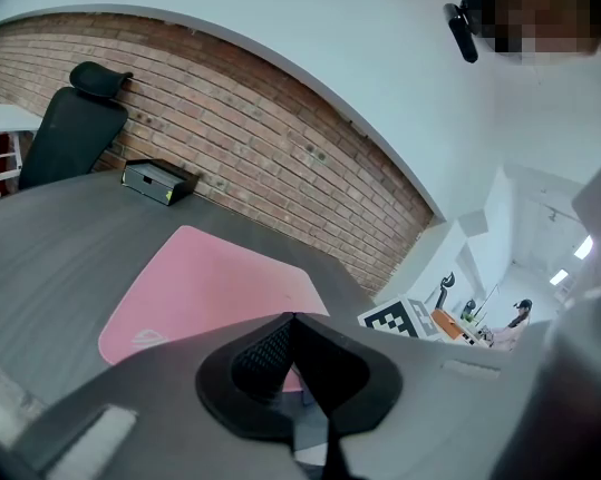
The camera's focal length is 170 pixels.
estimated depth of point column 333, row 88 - 53.2 centimetres
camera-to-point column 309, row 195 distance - 84.4 centimetres
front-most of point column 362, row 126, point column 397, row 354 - point column 397, row 354
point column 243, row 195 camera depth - 75.3 centimetres
